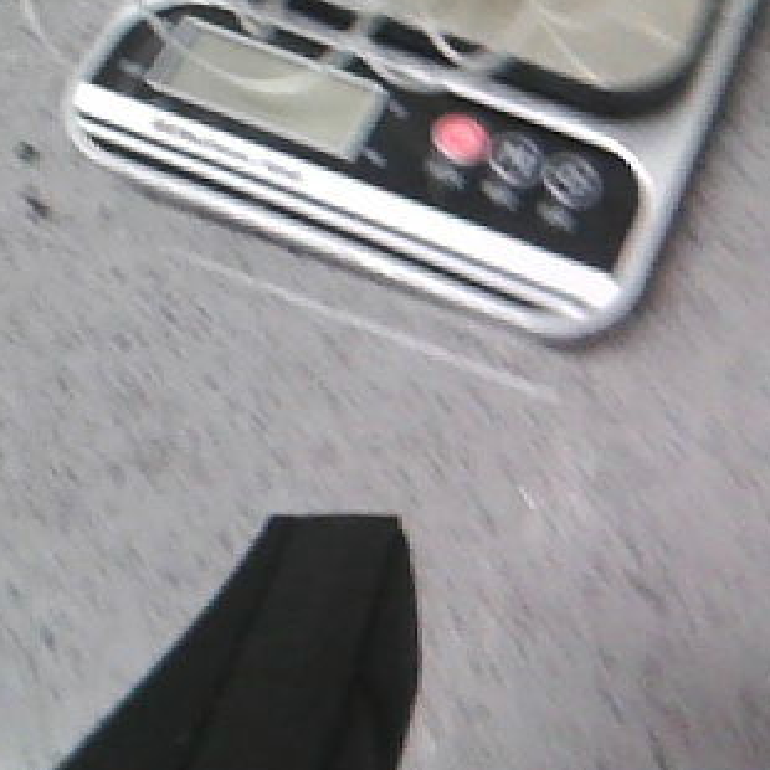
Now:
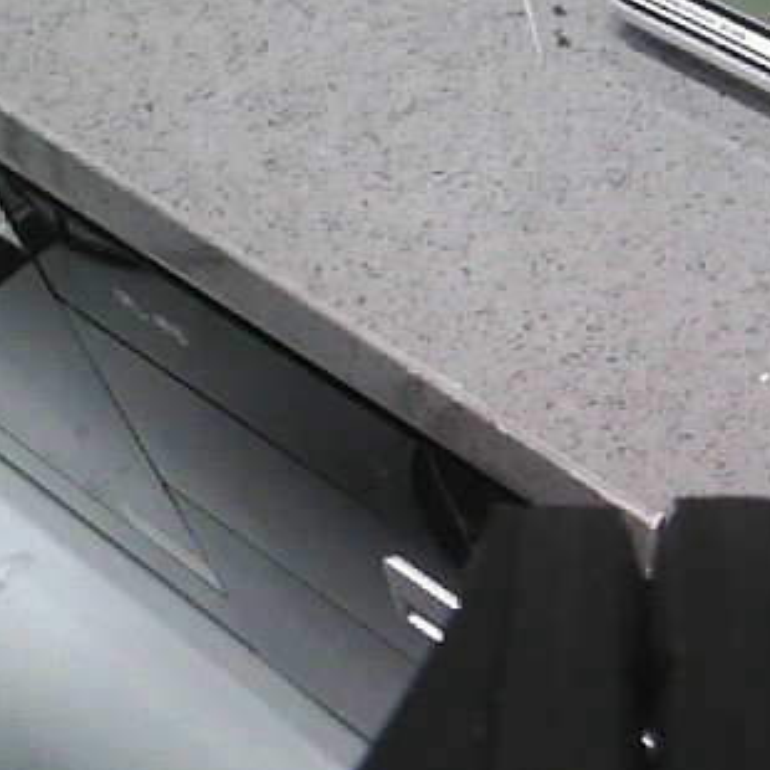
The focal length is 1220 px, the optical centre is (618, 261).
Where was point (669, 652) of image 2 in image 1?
on the gripper
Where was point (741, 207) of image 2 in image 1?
[346, 460]
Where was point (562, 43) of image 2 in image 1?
[37, 211]
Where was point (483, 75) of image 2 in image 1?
out of view
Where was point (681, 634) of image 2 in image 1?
on the gripper
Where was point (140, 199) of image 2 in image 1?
out of view
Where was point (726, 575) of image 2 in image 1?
on the gripper
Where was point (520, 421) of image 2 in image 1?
out of view
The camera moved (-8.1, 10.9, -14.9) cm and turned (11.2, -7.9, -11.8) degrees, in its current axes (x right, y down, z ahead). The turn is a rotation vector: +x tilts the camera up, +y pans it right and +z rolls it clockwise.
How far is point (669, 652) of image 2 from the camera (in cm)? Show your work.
Same point in image 1: it moves with the camera, so can't triangulate
Depth by eye ≈ 9.1 cm
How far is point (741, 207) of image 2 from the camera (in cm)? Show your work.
Same point in image 1: (346, 460)
Lens distortion: small
Corrected for the turn = (346, 460) rotated by (-11.2, 7.9, 11.8) degrees = (449, 661)
Disparity in y = 661 - 207 = 454 px
Pixels from centre = 661 - 261 = 400 px
Depth = (focal length * move down - pixels from centre * move ahead) / disparity = (1220 * 10.9 - 400 * (-14.9)) / 454 = (13298 - (-5960)) / 454 = 19258 / 454 = 42.4 cm
